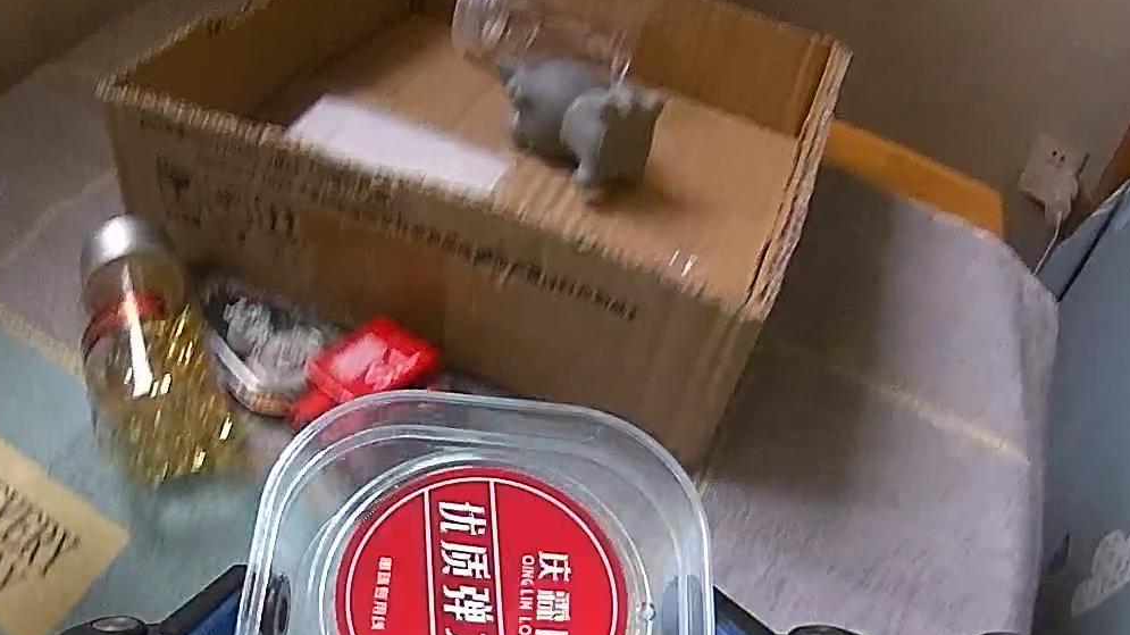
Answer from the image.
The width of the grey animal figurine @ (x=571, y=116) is 6.6 cm.
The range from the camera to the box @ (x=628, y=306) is 24.6 cm.
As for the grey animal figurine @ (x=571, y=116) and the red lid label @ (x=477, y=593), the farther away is the grey animal figurine.
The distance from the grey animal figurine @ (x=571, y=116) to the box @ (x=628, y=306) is 13.0 cm.
